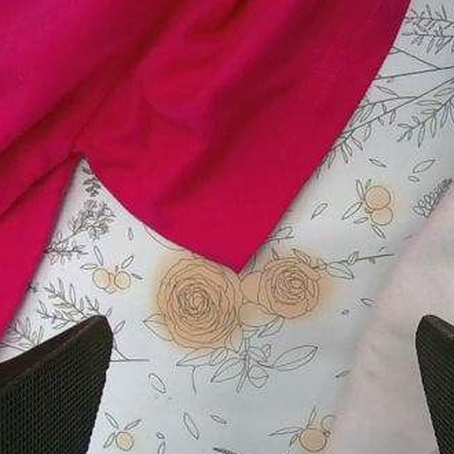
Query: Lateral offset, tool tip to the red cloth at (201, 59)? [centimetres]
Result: I'd say 2.6cm to the left.
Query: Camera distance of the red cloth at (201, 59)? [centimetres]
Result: That's 21.6cm.
